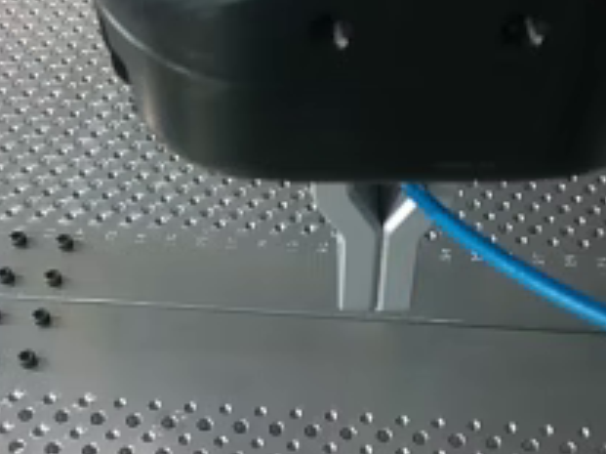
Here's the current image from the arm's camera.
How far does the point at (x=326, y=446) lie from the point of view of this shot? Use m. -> approximately 0.482m
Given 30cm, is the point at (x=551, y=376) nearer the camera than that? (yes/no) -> no
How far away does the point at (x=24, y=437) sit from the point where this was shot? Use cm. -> approximately 48.4cm
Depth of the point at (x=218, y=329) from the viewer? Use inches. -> approximately 21.0in
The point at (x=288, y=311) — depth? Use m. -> approximately 0.543m
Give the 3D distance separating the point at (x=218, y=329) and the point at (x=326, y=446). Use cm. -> approximately 10.1cm
